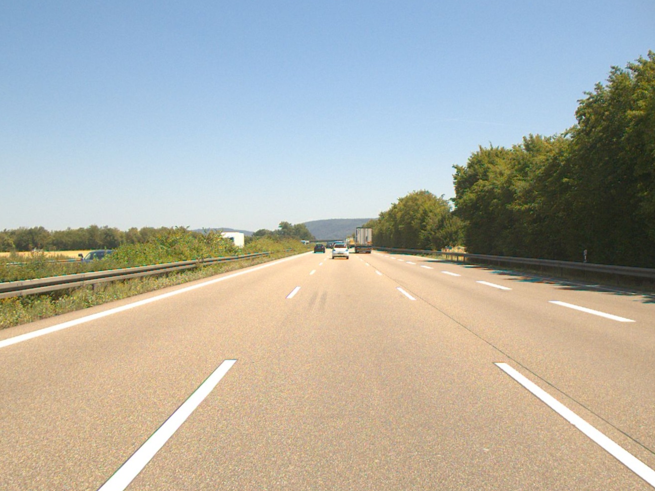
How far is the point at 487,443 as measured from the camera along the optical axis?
621 centimetres

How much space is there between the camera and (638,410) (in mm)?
7444

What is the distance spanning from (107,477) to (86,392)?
10.3 feet

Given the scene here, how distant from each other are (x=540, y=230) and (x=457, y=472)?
45822 millimetres

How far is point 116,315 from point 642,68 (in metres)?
24.0

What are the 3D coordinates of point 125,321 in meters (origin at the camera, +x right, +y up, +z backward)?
(-3.96, -1.42, -15.83)

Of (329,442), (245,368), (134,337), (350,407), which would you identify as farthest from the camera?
(134,337)

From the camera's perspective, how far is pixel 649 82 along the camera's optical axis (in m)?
31.4

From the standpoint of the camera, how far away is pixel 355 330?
47.0 ft

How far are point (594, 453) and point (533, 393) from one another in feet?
7.79

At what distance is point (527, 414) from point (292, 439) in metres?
2.30

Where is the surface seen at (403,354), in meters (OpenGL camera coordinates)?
(1.07, -1.46, -11.21)

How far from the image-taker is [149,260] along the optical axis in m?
29.9

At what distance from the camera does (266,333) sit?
45.3ft

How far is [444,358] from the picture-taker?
35.2 feet

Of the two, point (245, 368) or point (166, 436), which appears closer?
point (166, 436)

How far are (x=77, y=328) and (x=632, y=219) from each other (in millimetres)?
27569

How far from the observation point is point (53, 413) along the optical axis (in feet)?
24.0

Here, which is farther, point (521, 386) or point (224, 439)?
point (521, 386)

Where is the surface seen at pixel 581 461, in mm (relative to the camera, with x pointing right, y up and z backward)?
(1792, -1456, -5607)

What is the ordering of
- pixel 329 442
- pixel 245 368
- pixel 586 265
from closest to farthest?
1. pixel 329 442
2. pixel 245 368
3. pixel 586 265

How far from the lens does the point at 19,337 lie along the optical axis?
13.0 m

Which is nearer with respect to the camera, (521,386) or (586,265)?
(521,386)
